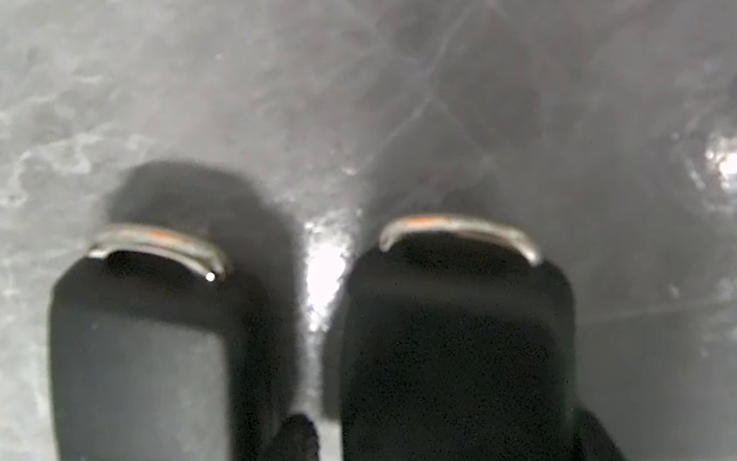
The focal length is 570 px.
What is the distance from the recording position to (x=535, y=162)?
0.08m

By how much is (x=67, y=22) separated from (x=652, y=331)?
9.8 centimetres

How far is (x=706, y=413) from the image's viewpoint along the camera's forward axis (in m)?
0.09

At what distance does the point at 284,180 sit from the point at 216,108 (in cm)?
1.4

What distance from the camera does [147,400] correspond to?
0.09 meters

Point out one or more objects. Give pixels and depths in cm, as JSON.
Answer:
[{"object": "black car key", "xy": [456, 445], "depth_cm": 8.0}]

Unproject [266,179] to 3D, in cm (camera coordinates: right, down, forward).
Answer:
(-1.5, -0.8, 9.0)

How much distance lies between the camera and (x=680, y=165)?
7.5 centimetres

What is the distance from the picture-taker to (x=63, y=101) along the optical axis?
0.300 feet

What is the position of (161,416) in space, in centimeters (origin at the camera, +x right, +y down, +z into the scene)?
(-3.0, 2.5, 9.4)

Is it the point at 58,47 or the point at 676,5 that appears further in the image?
the point at 58,47

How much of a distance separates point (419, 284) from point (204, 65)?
43mm

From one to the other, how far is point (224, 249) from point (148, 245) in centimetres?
1.2

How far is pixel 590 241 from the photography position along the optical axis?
0.08 metres

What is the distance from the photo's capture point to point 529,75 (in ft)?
0.24

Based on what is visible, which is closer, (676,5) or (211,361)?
(676,5)

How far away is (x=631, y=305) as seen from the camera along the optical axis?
8.6 cm
